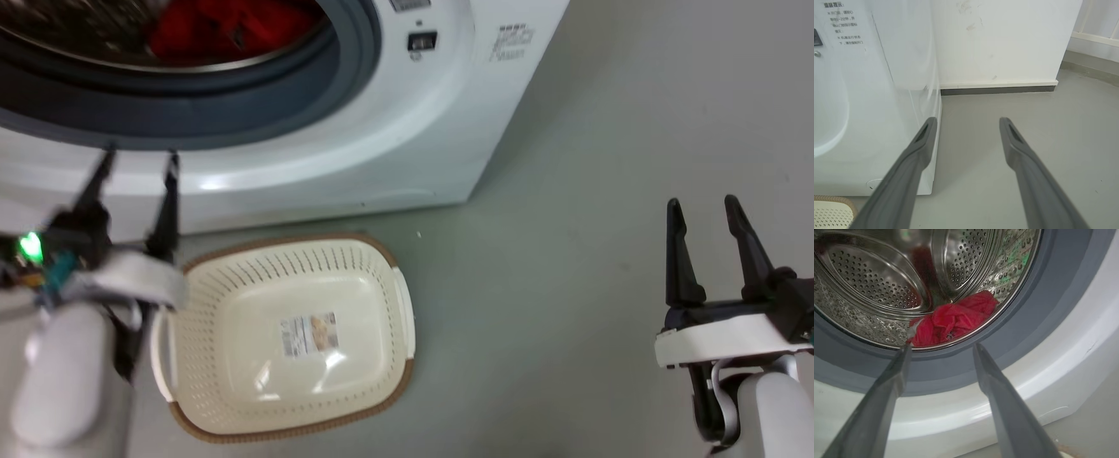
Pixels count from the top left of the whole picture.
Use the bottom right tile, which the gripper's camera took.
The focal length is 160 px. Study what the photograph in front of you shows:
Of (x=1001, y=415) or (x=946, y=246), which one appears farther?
(x=946, y=246)

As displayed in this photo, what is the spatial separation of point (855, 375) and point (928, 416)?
14.3 centimetres

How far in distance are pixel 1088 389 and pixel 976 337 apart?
0.28m

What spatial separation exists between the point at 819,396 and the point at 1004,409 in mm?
214

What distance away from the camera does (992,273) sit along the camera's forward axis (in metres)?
0.49

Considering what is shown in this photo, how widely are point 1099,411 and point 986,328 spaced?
470 millimetres

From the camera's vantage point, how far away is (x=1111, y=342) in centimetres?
25.0

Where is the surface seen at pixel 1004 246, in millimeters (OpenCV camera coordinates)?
(111, -278, 458)

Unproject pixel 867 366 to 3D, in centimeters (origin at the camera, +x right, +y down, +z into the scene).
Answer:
(-12.3, 2.9, 18.2)

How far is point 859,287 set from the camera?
1.420ft

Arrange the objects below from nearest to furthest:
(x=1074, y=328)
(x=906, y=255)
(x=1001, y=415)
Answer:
(x=1001, y=415) < (x=1074, y=328) < (x=906, y=255)

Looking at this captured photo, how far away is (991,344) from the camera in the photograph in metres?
0.24

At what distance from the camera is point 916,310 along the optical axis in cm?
54.8

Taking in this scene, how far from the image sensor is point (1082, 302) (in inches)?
8.14

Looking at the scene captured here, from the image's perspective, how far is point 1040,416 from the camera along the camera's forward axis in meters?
0.38

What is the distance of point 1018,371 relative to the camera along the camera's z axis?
26.2cm

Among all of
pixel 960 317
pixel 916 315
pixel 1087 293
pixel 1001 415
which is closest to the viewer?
pixel 1001 415

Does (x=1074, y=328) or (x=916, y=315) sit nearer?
(x=1074, y=328)

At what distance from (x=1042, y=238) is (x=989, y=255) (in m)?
0.34

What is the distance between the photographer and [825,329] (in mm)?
170

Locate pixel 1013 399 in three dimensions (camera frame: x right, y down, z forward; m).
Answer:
(0.019, 0.023, 0.069)

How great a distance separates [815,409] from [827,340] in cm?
9.3

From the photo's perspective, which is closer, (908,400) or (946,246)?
(908,400)
